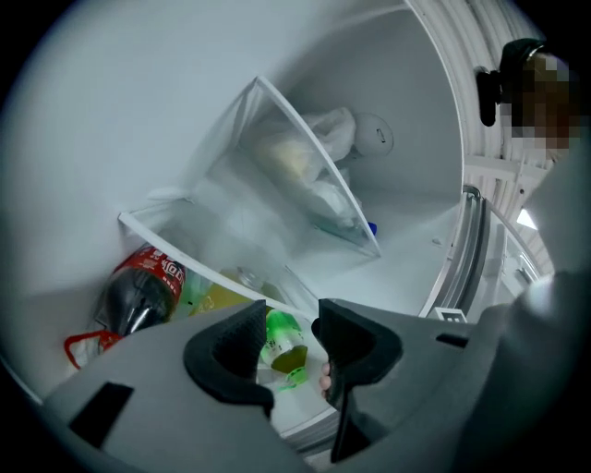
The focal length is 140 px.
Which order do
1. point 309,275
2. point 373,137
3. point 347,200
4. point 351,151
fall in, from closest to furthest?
point 347,200, point 373,137, point 351,151, point 309,275

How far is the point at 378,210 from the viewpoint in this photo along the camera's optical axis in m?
0.394

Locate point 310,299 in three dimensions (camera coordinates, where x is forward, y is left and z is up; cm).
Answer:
(38.1, -4.3, -18.5)

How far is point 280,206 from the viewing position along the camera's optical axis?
45.9 cm

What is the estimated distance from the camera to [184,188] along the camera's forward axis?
0.773ft

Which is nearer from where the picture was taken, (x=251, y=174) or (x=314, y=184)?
(x=314, y=184)

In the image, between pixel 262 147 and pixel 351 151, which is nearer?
pixel 262 147

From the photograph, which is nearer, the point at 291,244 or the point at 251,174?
the point at 251,174

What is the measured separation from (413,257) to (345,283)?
17.6 cm

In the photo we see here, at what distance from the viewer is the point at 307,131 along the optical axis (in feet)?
0.460

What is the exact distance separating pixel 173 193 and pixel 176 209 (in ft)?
0.447

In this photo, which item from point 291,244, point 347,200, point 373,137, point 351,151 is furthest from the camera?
point 291,244

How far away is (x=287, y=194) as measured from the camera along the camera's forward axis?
43.4 centimetres

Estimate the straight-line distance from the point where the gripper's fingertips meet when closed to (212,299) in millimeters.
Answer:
177

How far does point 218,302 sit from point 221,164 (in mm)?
348

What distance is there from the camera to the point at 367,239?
345 mm

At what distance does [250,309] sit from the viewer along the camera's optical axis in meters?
0.077

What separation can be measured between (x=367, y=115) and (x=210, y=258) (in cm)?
56.3

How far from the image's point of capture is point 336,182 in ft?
0.628

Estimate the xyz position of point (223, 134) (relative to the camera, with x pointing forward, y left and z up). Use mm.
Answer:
(190, 122, 171)

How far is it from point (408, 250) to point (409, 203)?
0.147m

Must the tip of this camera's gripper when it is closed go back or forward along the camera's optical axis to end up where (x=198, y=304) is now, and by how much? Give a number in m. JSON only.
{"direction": "forward", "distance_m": 0.091}

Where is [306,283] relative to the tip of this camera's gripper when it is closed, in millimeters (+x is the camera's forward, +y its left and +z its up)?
(318, -25, -97)

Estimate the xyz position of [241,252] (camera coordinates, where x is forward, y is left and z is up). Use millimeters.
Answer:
(439, 177, -56)

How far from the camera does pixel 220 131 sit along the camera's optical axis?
17.1 cm

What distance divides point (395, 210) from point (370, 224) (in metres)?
0.107

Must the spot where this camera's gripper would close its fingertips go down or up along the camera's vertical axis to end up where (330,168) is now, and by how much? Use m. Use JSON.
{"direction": "up", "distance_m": 0.143}
